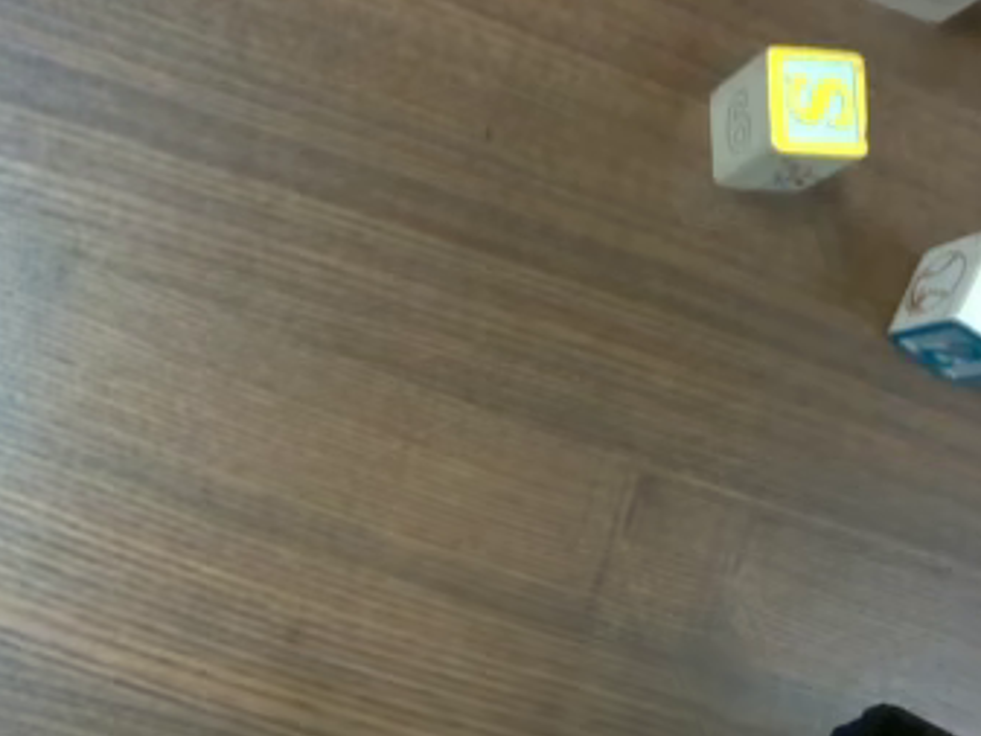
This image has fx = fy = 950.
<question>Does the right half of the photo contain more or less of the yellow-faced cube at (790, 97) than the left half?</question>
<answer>more</answer>
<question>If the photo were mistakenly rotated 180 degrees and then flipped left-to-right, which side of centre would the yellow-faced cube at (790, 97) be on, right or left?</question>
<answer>right</answer>
